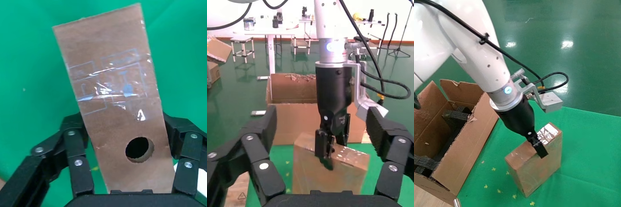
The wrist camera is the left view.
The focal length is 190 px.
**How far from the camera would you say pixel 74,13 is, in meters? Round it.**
0.32 meters

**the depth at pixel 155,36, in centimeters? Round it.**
34 centimeters

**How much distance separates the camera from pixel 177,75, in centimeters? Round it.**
37 centimeters

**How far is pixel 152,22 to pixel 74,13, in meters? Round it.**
0.14 meters

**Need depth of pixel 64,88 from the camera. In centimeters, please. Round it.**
35 centimeters

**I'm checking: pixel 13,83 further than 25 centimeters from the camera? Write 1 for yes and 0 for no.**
1

